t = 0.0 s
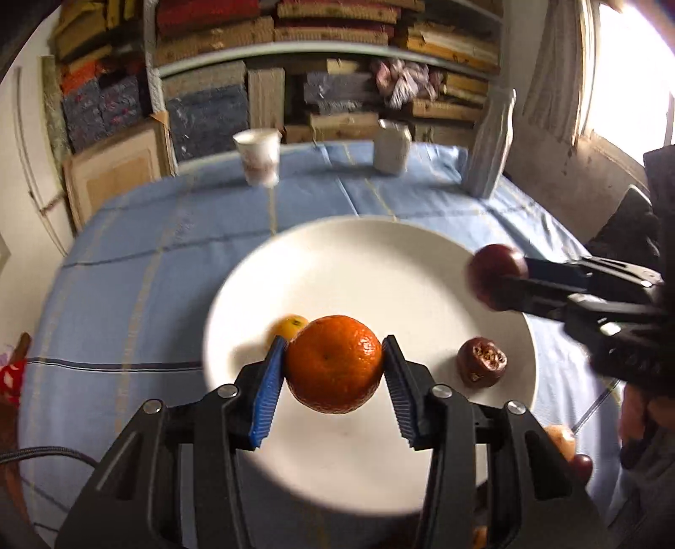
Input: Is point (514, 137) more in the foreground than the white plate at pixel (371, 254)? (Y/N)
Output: N
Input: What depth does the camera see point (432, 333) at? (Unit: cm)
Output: 20.4 centimeters
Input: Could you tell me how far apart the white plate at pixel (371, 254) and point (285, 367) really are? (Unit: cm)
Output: 17.5 centimeters
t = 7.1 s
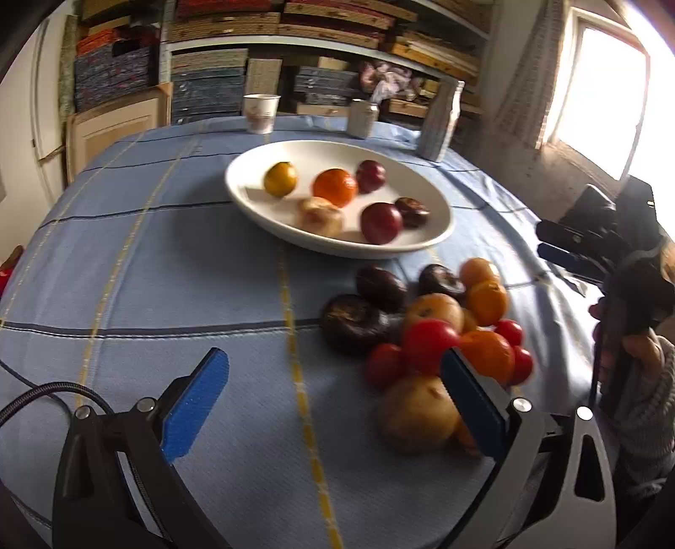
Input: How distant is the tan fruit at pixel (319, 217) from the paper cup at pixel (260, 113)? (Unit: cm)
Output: 39.4 centimeters
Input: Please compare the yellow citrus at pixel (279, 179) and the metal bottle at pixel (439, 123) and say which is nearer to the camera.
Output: the yellow citrus
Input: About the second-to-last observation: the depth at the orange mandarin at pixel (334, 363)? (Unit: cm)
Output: 10.0 centimeters
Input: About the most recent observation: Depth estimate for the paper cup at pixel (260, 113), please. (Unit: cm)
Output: 43.6 centimeters
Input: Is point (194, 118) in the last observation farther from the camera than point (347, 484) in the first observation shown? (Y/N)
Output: Y
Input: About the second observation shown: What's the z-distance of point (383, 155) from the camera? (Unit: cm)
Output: 35.6 centimeters
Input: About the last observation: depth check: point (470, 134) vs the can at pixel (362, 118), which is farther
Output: point (470, 134)
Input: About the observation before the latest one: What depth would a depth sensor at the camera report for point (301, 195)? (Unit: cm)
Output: 37.0 centimeters
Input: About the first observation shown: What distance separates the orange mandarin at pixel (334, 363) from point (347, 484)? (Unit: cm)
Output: 8.3 centimeters
